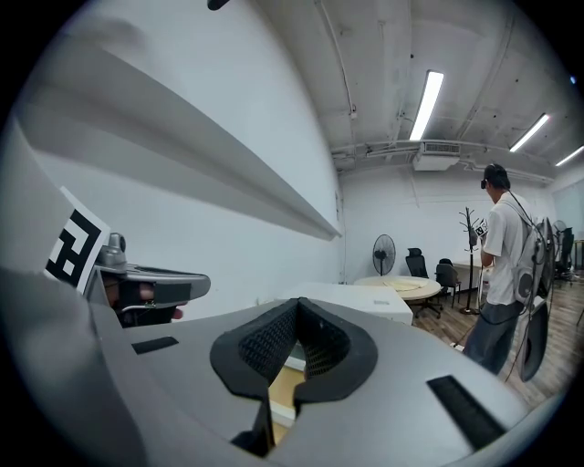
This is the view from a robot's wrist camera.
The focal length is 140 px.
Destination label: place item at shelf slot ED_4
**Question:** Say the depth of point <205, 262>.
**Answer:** 39.9cm

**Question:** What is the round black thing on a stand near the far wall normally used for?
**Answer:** It is a fan, normally used to move air and keep people cool.

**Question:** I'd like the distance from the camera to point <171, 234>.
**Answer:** 30.1cm

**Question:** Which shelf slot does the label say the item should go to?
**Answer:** The item should go to shelf slot ED_4.

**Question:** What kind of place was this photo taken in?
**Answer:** It was taken indoors, in a white-walled room with a wooden-looking floor and some office furniture.

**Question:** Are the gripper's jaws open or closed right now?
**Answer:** They look slightly open.

